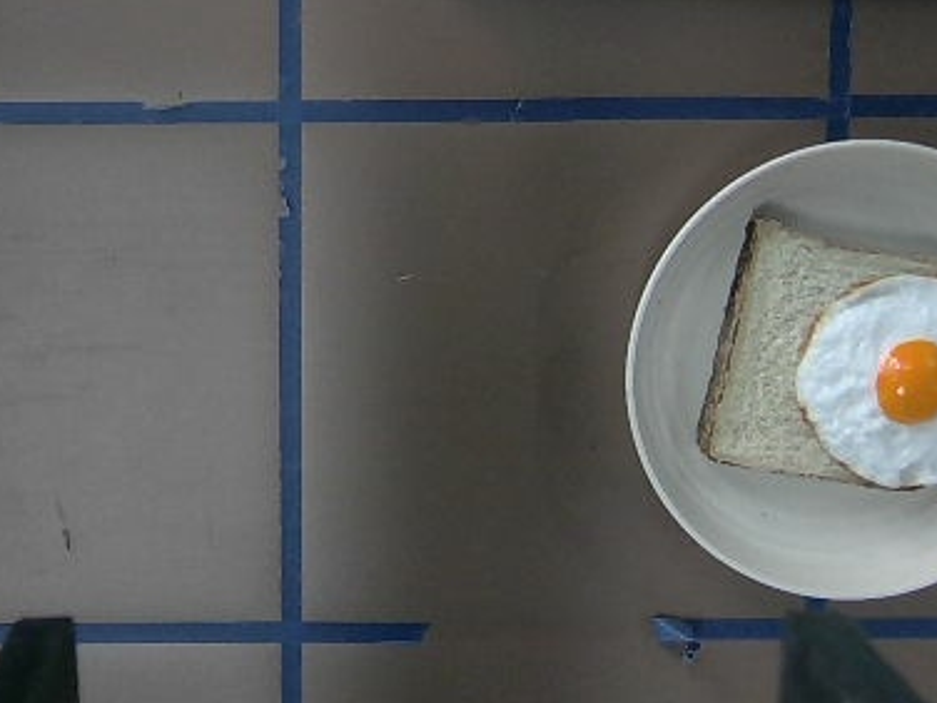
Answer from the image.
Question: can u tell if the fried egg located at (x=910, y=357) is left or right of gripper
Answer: right

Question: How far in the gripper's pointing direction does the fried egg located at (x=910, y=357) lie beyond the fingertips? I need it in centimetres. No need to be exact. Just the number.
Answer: 33

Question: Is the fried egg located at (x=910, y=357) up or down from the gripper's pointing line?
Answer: down

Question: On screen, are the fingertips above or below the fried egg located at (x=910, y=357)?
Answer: below

